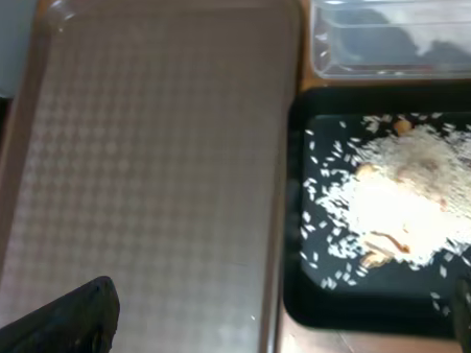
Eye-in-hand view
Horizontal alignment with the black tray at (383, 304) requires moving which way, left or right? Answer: right
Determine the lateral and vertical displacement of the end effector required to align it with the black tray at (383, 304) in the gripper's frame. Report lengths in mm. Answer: 85 millimetres right, then 132 millimetres down
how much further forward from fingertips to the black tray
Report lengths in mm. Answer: around 136 millimetres
